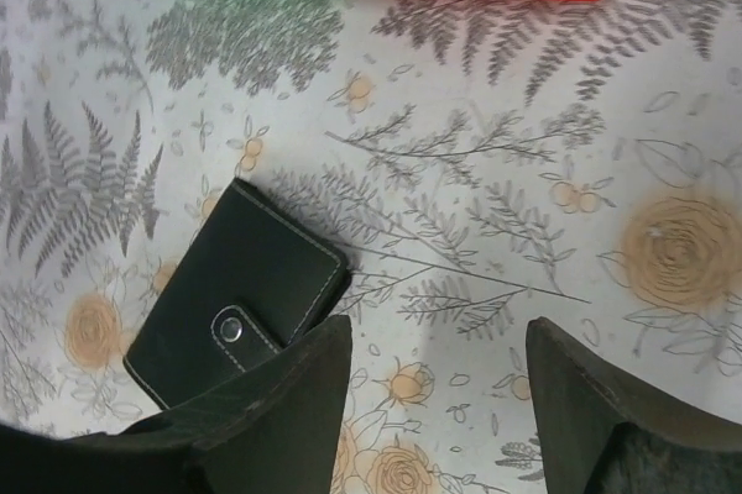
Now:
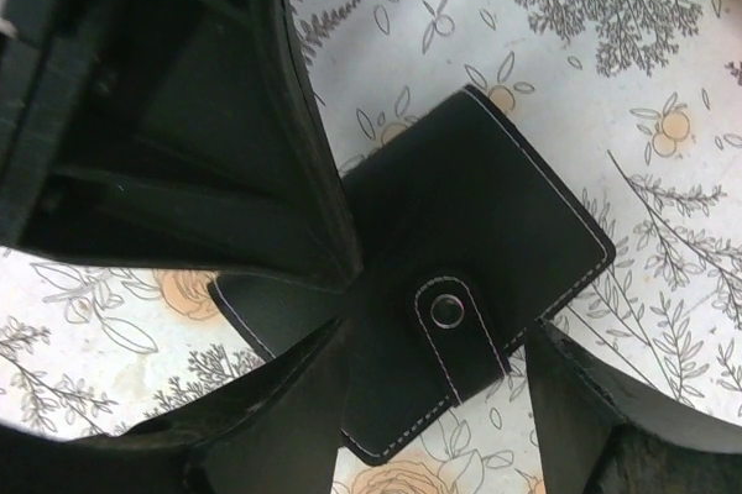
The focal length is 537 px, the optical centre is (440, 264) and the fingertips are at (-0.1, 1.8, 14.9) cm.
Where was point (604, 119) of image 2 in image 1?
[314, 116]
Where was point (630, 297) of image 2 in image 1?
[387, 214]
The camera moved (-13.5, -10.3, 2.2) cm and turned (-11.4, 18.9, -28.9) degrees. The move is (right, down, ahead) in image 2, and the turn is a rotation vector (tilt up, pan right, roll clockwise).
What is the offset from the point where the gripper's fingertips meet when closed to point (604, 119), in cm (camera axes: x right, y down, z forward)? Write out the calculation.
In image 1: (314, 116)
Lens distortion: small
Corrected for the turn = (314, 116) rotated by (11.4, -18.9, 28.9) degrees = (233, -135)
Parallax in x = 233 − 604 = -371 px
Pixels from centre = 233 − 440 = -207 px
Depth = (focal length × move right − pixels from centre × move ahead) / parallax = (537 × (-13.5) − (-207) × 2.2) / (-371) = (-7249.5 − (-455.4)) / (-371) = -6794.1 / (-371) = 18.3 cm
Right of the camera = (x − centre x) × depth / focal length = (604 − 440) × 18.3 / 537 = 5.6 cm
Down from the camera = (y − centre y) × depth / focal length = (119 − 264) × 18.3 / 537 = -4.9 cm
From the fingertips = (right, down, depth) − fingertips = (5.6, -4.9, 18.3) − (-0.1, 1.8, 14.9) = (5.7, -6.7, 3.4) cm
Between the fingers? no
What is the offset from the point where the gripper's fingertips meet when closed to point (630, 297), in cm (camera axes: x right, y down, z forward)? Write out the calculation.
In image 1: (387, 214)
Lens distortion: small
Corrected for the turn = (387, 214) rotated by (11.4, -18.9, 28.9) degrees = (261, 27)
Parallax in x = 261 − 630 = -369 px
Pixels from centre = 261 − 440 = -179 px
Depth = (focal length × move right − pixels from centre × move ahead) / parallax = (537 × (-13.5) − (-179) × 2.2) / (-369) = (-7249.5 − (-393.8)) / (-369) = -6855.7 / (-369) = 18.6 cm
Right of the camera = (x − centre x) × depth / focal length = (630 − 440) × 18.6 / 537 = 6.6 cm
Down from the camera = (y − centre y) × depth / focal length = (297 − 264) × 18.6 / 537 = 1.1 cm
From the fingertips = (right, down, depth) − fingertips = (6.6, 1.1, 18.6) − (-0.1, 1.8, 14.9) = (6.7, -0.7, 3.7) cm
Between the fingers? no
